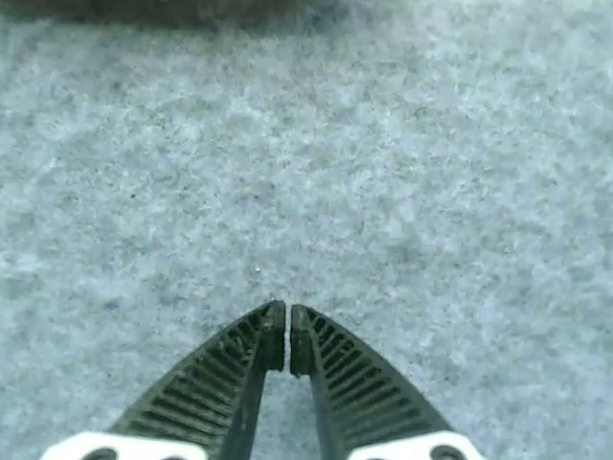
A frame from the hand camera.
What is the direct line distance between the surface at (325, 268) and the surface at (461, 254), in centimetres? Round it.
about 4 cm
Tell me the distance between the surface at (397, 18) and the surface at (493, 420). Measure in centimetres. Round it.
about 13 cm
Tell me how far it is between the surface at (69, 378) and the surface at (270, 120). Measure in centimetres. Round it.
about 11 cm
does the surface at (397, 18) exceed 10 cm in distance from the camera
True or false?
true
Guess how far the surface at (270, 120) is from the lens. Measure in centimetres. Round it.
about 15 cm
